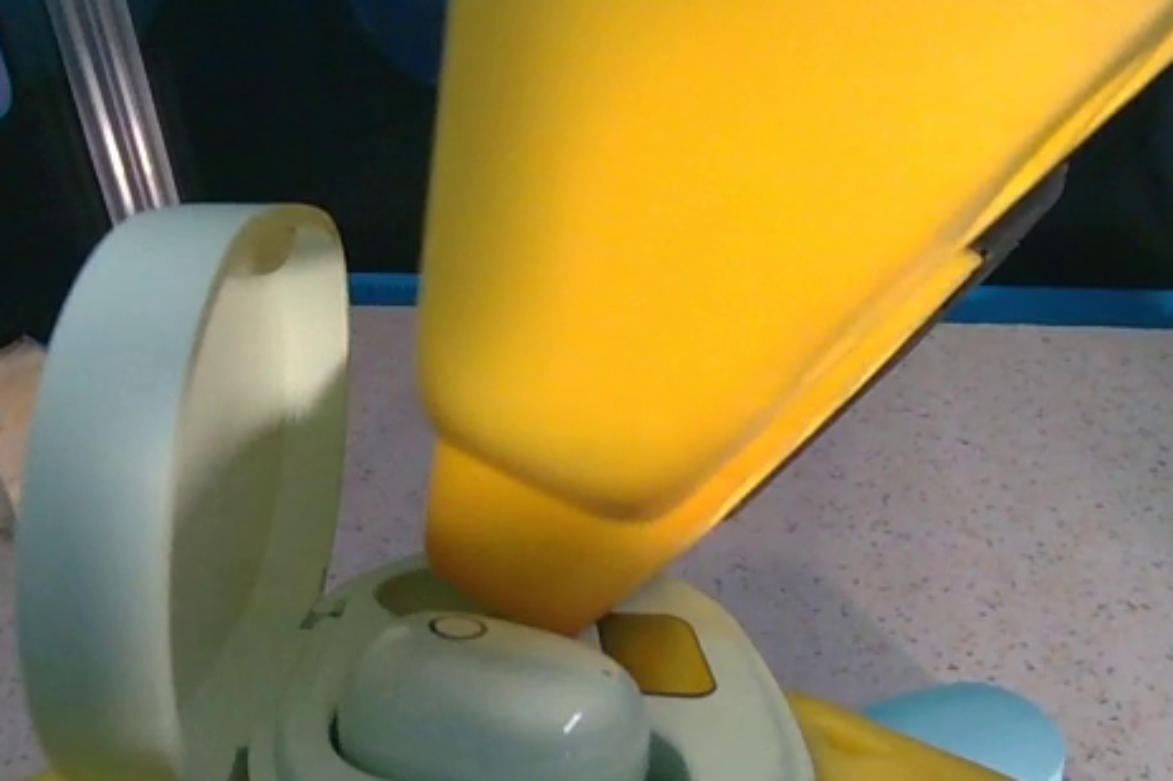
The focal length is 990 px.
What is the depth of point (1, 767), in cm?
32.8
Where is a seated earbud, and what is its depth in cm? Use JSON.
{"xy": [514, 714], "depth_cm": 6.1}
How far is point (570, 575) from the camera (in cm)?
7.3
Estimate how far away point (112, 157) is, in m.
0.72
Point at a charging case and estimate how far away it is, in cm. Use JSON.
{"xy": [145, 390], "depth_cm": 5.1}
